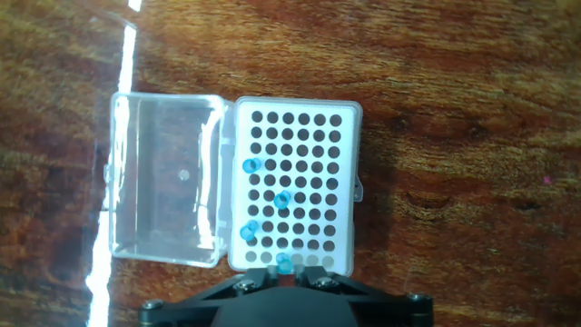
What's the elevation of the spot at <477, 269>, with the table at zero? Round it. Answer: ~0 in
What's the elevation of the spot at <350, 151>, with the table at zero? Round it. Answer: ~2 in
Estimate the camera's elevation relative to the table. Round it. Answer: ~13 in
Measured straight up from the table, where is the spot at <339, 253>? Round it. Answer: ~2 in
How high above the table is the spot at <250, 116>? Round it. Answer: ~2 in
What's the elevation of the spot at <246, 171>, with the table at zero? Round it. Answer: ~2 in
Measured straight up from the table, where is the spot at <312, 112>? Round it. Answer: ~2 in
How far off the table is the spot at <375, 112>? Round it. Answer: ~0 in
